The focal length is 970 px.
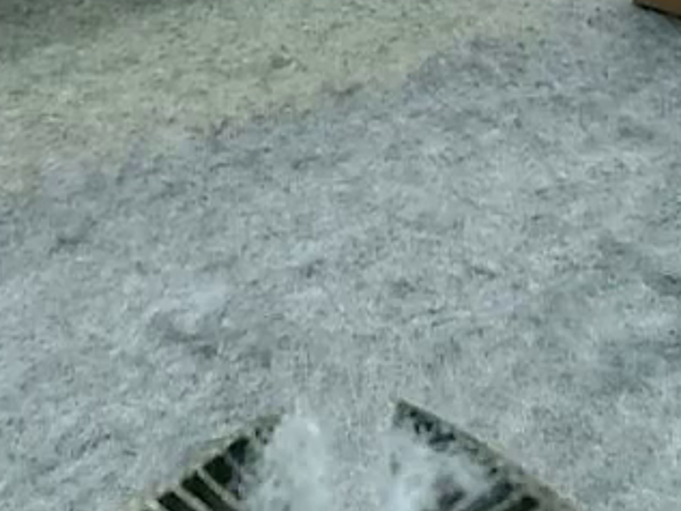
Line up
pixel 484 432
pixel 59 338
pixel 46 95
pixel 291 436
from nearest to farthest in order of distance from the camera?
pixel 291 436 → pixel 484 432 → pixel 59 338 → pixel 46 95

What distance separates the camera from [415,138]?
28.5cm

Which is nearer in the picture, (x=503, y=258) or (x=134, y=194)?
(x=503, y=258)

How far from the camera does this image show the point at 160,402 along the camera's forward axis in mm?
231

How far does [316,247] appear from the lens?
0.260 m

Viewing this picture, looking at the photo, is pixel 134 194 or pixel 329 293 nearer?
pixel 329 293

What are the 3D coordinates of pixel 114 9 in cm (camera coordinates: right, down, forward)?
(-7.9, -8.6, 34.2)

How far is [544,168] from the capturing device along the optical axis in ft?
0.896

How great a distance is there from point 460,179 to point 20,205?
126 mm

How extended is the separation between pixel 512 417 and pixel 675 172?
9.3 cm

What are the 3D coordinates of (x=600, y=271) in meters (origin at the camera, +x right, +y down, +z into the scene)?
(0.066, 0.004, 0.247)

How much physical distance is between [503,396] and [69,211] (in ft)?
0.439

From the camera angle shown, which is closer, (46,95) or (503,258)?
(503,258)

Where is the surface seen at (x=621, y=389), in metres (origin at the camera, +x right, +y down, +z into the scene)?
(0.065, 0.031, 0.224)

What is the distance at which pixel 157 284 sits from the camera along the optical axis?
25.6 centimetres

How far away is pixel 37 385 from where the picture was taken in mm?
237

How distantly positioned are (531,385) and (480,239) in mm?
47

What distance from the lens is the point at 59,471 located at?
221 mm

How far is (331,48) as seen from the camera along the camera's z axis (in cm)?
31.8

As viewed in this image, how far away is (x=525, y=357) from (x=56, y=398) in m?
0.113

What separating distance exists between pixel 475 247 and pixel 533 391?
0.047 meters

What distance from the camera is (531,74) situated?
0.301m

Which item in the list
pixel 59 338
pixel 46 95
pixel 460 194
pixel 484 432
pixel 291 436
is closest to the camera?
pixel 291 436
